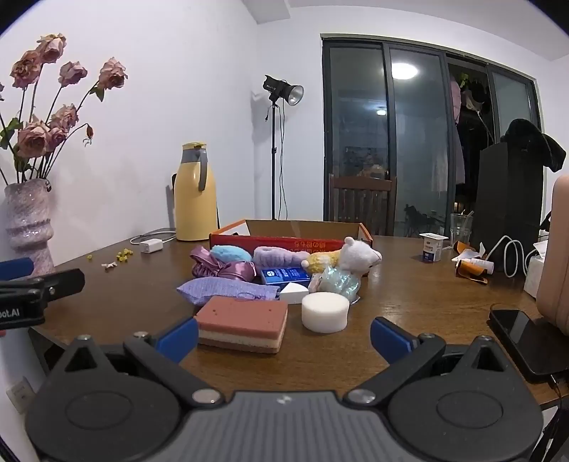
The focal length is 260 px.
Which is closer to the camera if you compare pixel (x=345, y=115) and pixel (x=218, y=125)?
Pixel (x=218, y=125).
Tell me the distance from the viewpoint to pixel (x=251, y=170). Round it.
2.1 m.
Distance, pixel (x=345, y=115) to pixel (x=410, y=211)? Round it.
1.0 m.
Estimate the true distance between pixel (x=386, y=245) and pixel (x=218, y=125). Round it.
1.3 m.
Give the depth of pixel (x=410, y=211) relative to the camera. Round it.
2.2 m.
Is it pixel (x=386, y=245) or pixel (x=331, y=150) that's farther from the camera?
Pixel (x=331, y=150).
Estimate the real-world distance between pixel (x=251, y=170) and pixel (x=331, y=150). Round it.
0.7 m.
